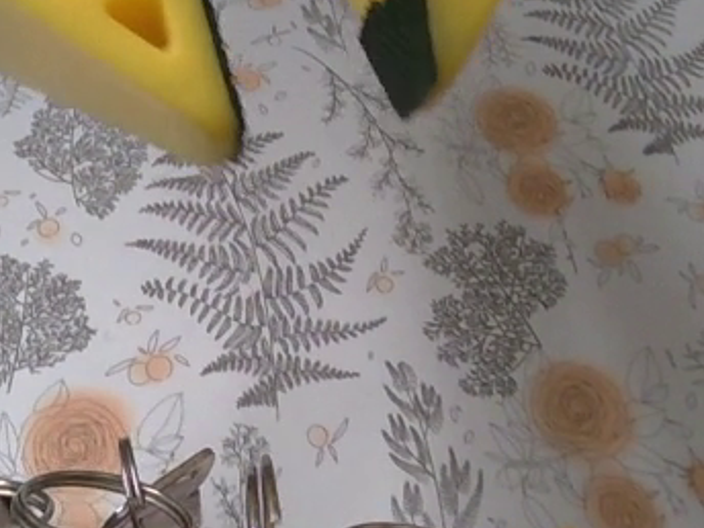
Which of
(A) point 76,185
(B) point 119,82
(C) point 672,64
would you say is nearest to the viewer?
(B) point 119,82

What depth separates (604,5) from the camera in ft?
1.484

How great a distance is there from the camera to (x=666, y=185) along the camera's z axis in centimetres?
39.1

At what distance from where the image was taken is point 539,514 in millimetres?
298

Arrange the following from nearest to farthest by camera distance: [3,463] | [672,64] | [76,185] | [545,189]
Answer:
[3,463]
[76,185]
[545,189]
[672,64]

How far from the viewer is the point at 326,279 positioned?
1.104 feet

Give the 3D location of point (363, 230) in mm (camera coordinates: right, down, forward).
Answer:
(4, -14, 352)

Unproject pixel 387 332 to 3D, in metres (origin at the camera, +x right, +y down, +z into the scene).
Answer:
(0.014, 0.028, 0.328)

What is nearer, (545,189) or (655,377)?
(655,377)

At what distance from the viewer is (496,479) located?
30.2 centimetres

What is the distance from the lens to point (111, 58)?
73 millimetres

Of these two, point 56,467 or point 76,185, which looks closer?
point 56,467

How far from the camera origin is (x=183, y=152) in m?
0.084

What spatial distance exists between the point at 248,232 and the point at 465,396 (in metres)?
0.113

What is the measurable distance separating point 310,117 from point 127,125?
303 millimetres

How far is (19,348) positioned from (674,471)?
257 mm

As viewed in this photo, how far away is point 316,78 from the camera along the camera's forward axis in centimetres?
39.5

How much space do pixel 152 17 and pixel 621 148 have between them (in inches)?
14.02

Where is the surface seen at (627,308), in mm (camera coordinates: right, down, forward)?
(115, 19, 352)

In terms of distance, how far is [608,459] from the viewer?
12.36 inches

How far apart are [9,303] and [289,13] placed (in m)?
0.208

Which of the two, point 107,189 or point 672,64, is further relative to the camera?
point 672,64
